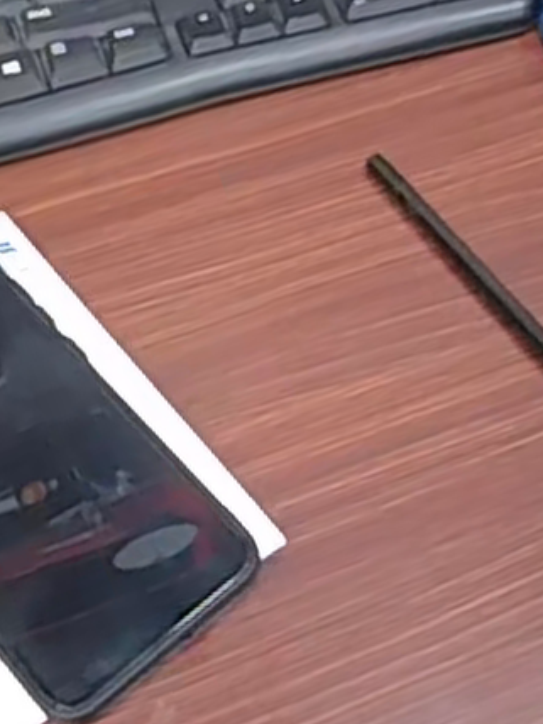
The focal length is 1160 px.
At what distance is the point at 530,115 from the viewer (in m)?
0.463

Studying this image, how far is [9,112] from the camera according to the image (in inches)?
17.29

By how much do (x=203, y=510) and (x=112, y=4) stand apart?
0.214 metres

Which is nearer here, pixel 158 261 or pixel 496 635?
pixel 496 635

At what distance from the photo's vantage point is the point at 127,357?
15.69 inches

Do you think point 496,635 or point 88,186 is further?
point 88,186

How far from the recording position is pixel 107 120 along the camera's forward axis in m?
0.450

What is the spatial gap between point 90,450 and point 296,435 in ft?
0.226

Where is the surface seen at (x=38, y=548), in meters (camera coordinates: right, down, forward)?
(-0.071, 0.057, 0.350)

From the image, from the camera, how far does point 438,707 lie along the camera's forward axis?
0.345 meters

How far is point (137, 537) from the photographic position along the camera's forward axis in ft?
1.161

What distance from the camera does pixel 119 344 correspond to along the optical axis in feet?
1.318

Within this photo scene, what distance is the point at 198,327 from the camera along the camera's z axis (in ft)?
1.339

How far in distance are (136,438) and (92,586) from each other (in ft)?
0.164

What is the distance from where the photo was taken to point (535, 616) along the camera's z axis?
14.19 inches

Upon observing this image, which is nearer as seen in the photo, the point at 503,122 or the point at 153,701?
the point at 153,701

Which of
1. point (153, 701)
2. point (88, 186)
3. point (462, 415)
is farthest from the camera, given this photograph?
point (88, 186)

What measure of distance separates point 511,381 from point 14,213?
0.619ft

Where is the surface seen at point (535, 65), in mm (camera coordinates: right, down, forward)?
(107, -120, 476)

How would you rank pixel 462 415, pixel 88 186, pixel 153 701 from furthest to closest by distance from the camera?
pixel 88 186 > pixel 462 415 > pixel 153 701

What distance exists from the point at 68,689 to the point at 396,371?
0.507ft

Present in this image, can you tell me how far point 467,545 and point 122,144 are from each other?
20.1 centimetres

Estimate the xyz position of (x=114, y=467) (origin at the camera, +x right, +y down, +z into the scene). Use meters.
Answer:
(-0.049, 0.033, 0.364)
